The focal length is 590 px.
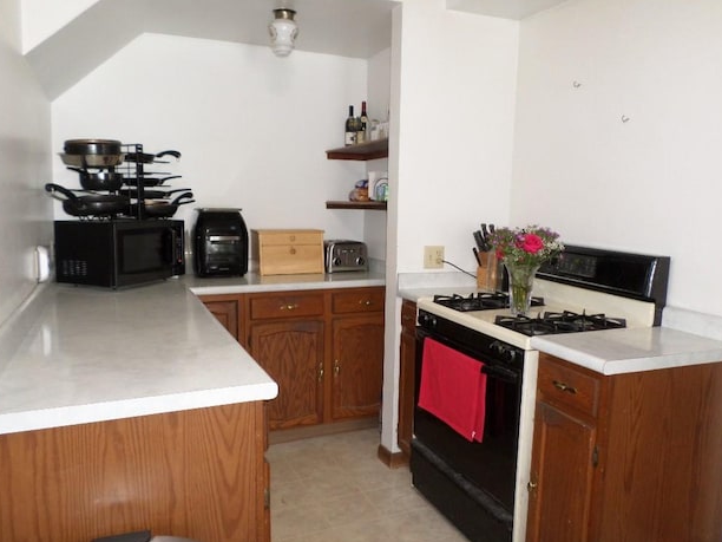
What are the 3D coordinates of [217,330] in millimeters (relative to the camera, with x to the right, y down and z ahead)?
(-451, 186, 1850)

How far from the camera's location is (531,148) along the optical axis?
9.00 feet

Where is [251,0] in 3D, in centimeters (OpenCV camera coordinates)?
(-49, -120, 262)

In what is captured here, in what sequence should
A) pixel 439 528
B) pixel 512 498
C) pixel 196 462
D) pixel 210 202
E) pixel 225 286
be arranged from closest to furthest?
1. pixel 196 462
2. pixel 512 498
3. pixel 439 528
4. pixel 225 286
5. pixel 210 202

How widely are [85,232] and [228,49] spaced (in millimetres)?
1419

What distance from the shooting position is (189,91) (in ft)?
10.8

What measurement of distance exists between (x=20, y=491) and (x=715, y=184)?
209 centimetres

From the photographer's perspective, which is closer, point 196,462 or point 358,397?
point 196,462

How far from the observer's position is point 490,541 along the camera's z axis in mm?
2071

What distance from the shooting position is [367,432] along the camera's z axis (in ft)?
10.6

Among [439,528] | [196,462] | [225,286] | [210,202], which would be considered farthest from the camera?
[210,202]

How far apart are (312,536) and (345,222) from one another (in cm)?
199

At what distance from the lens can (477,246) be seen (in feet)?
9.34

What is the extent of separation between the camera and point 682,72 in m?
2.00

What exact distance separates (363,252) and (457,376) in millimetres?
1402

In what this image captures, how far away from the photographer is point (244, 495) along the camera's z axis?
137 centimetres

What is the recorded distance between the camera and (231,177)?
134 inches

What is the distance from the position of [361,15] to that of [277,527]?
230 cm

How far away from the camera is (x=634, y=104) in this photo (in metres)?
2.19

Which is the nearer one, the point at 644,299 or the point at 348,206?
the point at 644,299

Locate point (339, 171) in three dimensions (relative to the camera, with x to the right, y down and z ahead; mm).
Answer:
(-136, -619, 3677)

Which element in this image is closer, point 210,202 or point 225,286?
point 225,286

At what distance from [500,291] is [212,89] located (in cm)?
195
